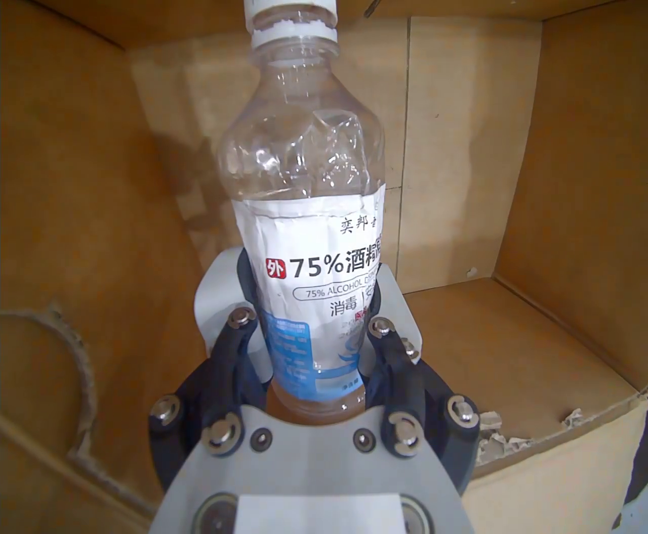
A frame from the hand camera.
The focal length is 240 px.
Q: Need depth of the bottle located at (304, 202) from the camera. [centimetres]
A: roughly 7.6 centimetres
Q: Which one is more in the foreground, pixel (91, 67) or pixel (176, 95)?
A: pixel (91, 67)
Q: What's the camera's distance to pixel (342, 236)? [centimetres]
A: roughly 8.3 centimetres
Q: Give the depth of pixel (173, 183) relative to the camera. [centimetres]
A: roughly 17.3 centimetres
